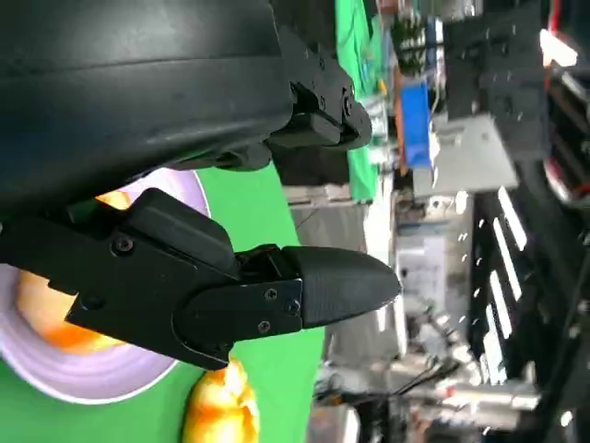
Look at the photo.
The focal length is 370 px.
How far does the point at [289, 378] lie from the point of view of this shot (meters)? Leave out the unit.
0.57
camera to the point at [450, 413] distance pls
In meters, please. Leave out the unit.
2.44
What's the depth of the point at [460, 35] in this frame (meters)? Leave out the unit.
2.15
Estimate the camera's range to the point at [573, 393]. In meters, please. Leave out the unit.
3.09
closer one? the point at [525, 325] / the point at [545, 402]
point at [545, 402]
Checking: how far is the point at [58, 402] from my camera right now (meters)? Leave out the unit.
0.22
